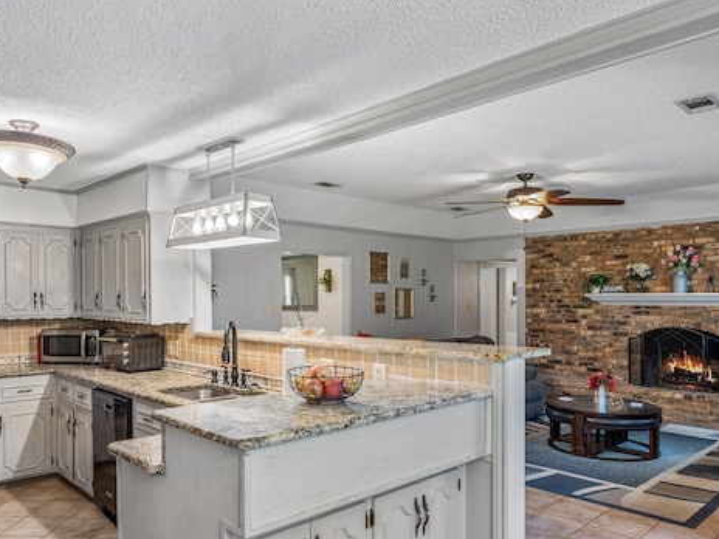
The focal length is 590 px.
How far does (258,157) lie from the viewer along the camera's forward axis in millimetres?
3758

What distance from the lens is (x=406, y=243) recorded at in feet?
25.9

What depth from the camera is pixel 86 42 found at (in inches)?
85.8

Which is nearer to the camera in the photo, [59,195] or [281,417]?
[281,417]

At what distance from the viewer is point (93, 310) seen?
481 centimetres

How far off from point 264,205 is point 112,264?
2.06 metres

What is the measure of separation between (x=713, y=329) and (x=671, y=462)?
2.03 metres

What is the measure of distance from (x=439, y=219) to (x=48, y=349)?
5057 mm

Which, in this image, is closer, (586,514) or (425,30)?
(425,30)

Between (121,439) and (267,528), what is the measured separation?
2202 mm

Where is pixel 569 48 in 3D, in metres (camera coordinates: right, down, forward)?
(0.79, -0.83, 2.30)

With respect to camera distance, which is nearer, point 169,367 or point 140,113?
point 140,113

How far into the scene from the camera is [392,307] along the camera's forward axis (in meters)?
7.70

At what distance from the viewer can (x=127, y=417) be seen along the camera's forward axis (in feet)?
11.6

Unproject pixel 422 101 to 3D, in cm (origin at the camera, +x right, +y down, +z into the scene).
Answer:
(29, -79, 281)

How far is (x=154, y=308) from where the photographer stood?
13.6 ft

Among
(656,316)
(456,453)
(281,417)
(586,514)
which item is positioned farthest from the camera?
(656,316)

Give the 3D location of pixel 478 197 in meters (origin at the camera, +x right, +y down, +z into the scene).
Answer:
(1.29, -0.79, 6.61)

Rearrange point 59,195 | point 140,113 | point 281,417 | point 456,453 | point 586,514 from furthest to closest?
point 59,195
point 586,514
point 140,113
point 456,453
point 281,417

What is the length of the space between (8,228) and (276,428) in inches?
155

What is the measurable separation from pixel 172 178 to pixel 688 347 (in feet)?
19.4

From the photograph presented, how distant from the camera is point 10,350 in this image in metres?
4.89

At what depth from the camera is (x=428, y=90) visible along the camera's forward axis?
9.11 feet
